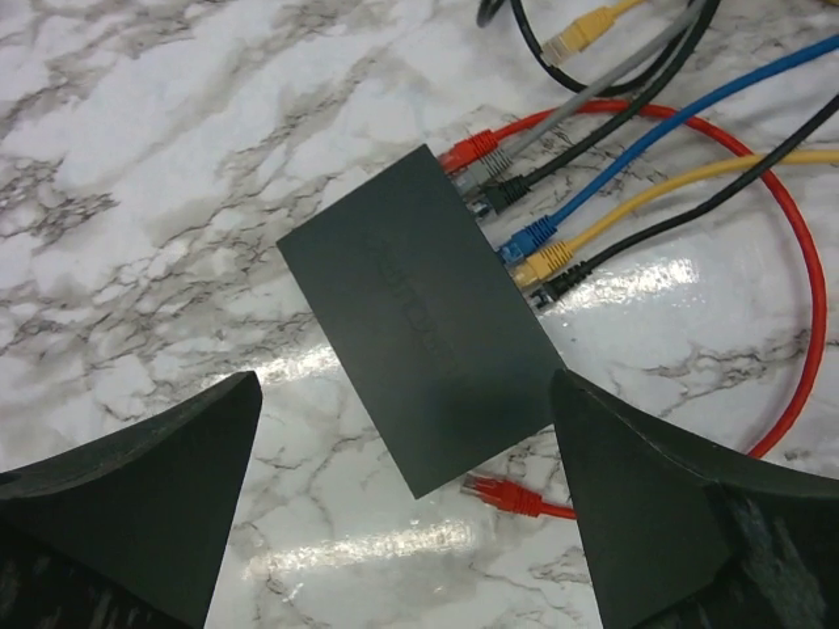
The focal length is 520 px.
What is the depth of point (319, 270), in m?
0.279
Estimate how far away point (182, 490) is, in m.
0.104
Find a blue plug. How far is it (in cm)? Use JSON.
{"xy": [531, 240], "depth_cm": 26.6}
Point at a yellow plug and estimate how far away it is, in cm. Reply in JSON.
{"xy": [551, 261], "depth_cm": 26.6}
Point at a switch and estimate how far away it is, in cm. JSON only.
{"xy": [420, 334], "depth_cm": 26.6}
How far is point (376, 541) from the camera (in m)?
0.287
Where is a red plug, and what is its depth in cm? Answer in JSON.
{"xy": [468, 150], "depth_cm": 27.9}
